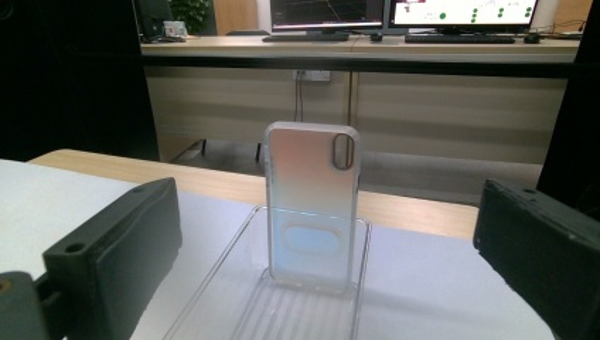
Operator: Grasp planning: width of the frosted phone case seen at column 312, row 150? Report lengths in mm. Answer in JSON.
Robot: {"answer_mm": 73}
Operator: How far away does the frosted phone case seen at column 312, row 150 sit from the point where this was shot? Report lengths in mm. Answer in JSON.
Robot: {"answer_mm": 234}
